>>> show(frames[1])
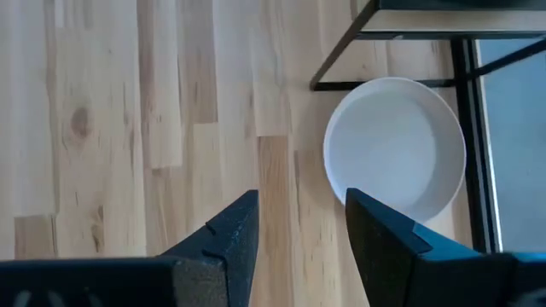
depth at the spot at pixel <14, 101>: 11.9 inches
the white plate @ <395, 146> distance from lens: 14.1 inches
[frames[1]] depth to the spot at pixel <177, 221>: 12.5 inches
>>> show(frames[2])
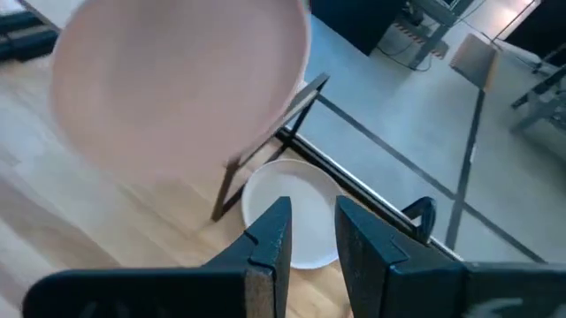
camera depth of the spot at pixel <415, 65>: 114.0 inches
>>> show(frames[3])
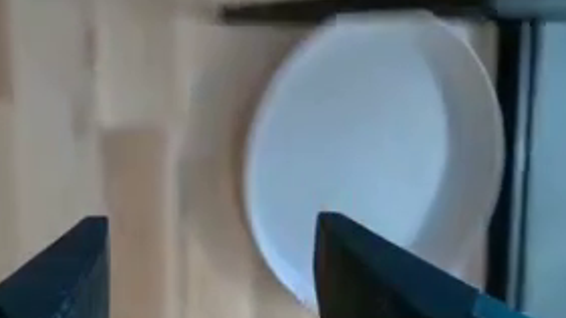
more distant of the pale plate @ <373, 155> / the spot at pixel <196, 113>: the pale plate @ <373, 155>
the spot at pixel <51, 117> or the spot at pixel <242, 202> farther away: the spot at pixel <242, 202>
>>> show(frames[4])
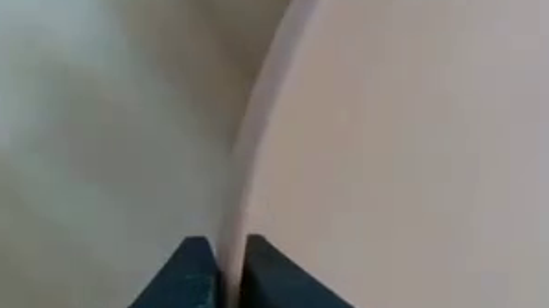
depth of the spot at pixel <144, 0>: 5.7 inches
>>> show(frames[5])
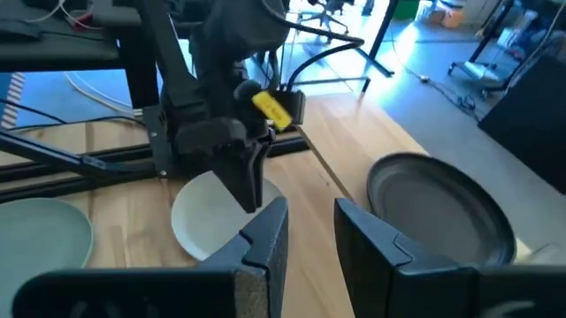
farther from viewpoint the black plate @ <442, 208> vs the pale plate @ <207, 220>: the pale plate
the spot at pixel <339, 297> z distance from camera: 17.4 inches
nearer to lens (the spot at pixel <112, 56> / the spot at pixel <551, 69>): the spot at pixel <112, 56>
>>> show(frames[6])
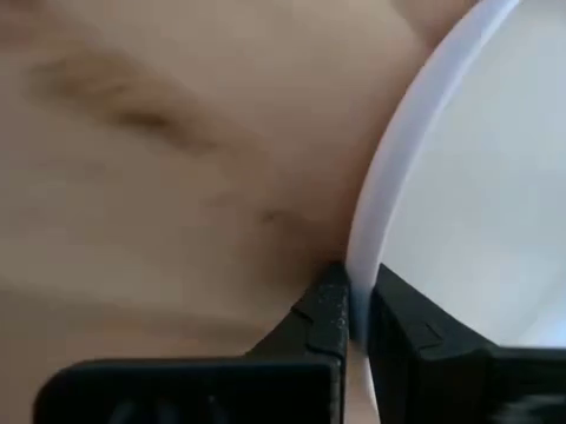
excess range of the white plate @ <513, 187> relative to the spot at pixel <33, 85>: 2.6 inches
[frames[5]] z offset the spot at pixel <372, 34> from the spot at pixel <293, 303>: 124.1 inches
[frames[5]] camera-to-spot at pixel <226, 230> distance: 19.0 inches
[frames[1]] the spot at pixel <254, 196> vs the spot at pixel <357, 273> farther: the spot at pixel <357, 273>
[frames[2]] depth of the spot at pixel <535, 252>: 76.6 inches
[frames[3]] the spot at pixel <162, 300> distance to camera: 14.5 inches
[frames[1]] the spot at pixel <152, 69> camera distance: 12.8 inches
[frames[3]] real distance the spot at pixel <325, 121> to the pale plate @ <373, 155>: 1.7 inches
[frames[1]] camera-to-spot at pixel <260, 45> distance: 13.5 inches
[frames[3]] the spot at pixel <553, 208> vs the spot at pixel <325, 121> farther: the spot at pixel <553, 208>
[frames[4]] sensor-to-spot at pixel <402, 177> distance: 5.2 inches
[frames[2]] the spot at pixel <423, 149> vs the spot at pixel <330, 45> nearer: the spot at pixel <423, 149>
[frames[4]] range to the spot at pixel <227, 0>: 5.9 inches
